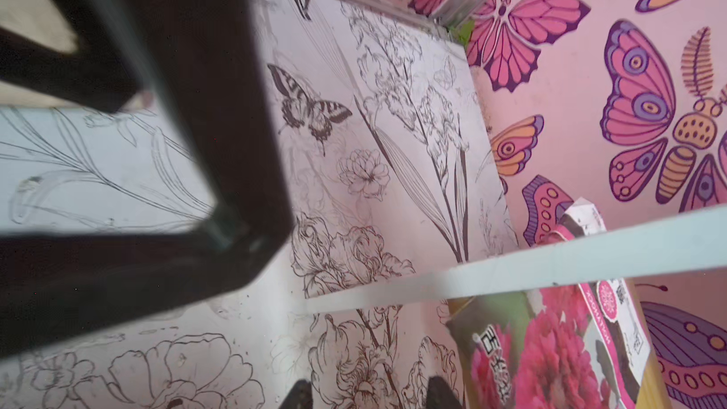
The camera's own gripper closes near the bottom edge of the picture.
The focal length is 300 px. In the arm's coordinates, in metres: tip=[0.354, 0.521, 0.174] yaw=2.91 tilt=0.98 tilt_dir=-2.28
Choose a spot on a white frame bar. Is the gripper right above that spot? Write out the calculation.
White frame bar: pixel (552, 261)
Where the gripper would land: (249, 369)
Gap right in the picture ~ 0.033 m
Gap up in the picture ~ 0.037 m
Picture right, in the arm's axes = (cos(yaw), sin(yaw)) = (cos(2.91), sin(2.91)) = (-0.973, 0.230)
Picture up, in the arm's axes = (-sin(yaw), cos(yaw)) = (-0.230, -0.973)
Move = gap right * picture right + gap up * picture up = 0.033 * (-0.973, 0.230) + 0.037 * (-0.230, -0.973) = (-0.041, -0.028) m
New position = tip + move = (0.354, 0.521) + (-0.041, -0.028) = (0.313, 0.493) m
Distance to move = sqrt((-0.041)**2 + (-0.028)**2) = 0.050 m
Lined up (within 0.02 m)? 0.050 >= 0.02, so no
